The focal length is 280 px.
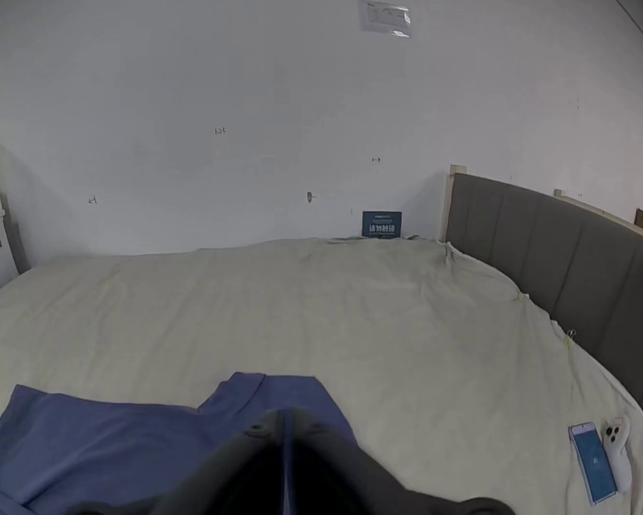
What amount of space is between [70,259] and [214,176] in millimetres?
833

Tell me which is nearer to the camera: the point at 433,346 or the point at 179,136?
the point at 433,346

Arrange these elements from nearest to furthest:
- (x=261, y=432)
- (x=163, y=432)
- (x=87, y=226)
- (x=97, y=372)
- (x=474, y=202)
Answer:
(x=261, y=432) → (x=163, y=432) → (x=97, y=372) → (x=474, y=202) → (x=87, y=226)

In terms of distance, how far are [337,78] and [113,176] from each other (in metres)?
1.01

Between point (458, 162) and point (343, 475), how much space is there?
1330mm

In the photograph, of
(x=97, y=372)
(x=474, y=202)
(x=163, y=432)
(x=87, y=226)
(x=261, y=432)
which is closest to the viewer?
(x=261, y=432)

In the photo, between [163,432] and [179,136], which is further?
[179,136]

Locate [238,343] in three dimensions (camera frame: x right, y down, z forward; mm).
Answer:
(-160, 165, 495)

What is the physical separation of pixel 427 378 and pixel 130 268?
1.00 metres

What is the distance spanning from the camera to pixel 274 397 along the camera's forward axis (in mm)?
365

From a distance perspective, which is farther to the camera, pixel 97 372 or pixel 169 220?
pixel 169 220

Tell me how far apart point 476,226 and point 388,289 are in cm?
46.4

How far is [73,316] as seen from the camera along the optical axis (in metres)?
0.53

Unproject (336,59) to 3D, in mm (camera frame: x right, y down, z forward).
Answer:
(79, -780, 917)

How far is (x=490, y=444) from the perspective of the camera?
28.9cm

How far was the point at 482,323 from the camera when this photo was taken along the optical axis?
0.55 m

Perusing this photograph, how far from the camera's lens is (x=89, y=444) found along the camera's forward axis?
234mm

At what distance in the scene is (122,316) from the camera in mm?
552

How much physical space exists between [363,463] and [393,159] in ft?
3.83

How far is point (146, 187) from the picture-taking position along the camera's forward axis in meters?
0.98

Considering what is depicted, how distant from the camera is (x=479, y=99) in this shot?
102.4 cm

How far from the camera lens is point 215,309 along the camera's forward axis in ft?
1.99

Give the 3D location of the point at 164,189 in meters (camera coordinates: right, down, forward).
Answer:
(-0.637, -0.300, 0.998)
